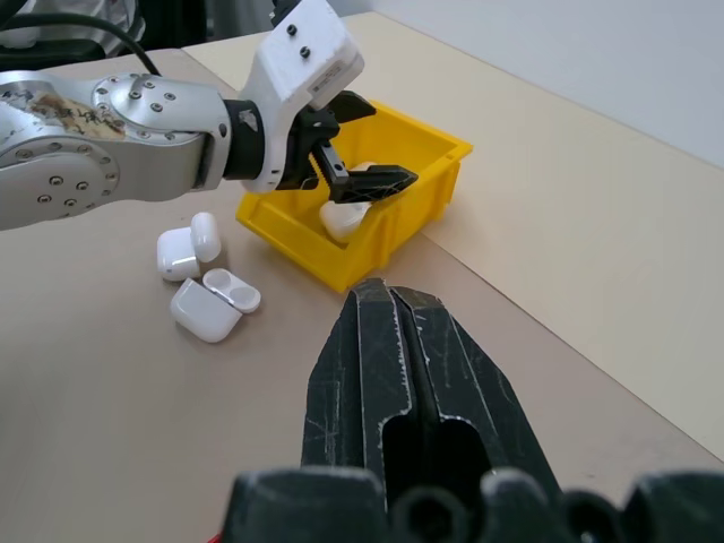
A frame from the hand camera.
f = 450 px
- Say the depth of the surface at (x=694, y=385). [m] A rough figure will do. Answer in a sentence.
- The estimated depth of the surface at (x=694, y=385) from the camera is 0.31m.
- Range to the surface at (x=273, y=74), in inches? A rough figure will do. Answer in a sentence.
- Looking through the camera, the surface at (x=273, y=74) is about 10in away.
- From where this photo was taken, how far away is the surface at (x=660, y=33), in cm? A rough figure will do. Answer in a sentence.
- Along the camera's viewing axis, the surface at (x=660, y=33) is 52cm out.
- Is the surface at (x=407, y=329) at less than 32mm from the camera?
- No
